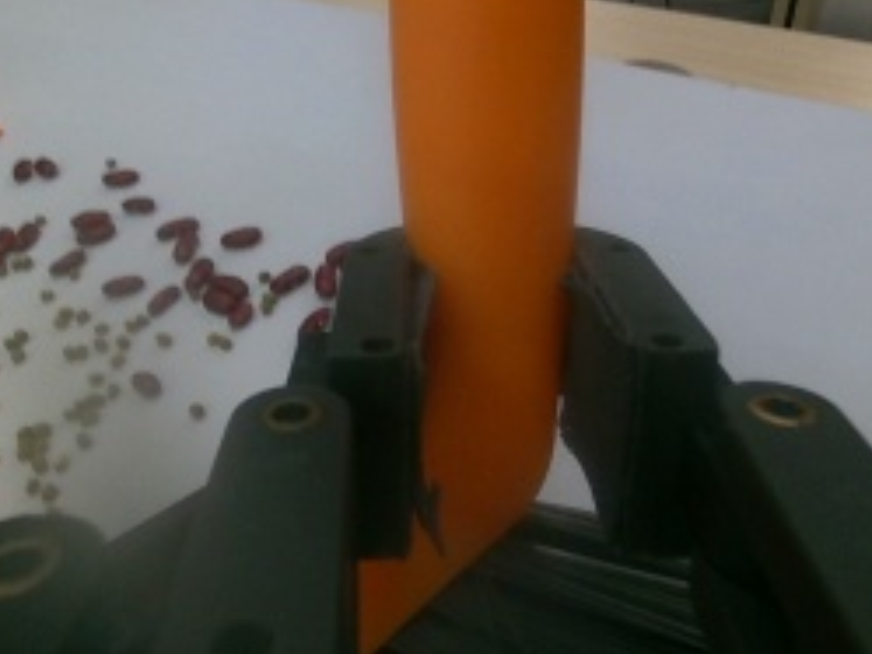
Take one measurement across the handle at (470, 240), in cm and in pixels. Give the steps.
True size ≈ 2.0 cm
Edge pixels: (409, 238), (574, 245)
Size in the image = √((574 − 409)² + (245 − 238)²) = 165 px
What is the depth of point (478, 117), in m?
0.081
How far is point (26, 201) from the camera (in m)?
0.342
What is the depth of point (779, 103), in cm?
33.4
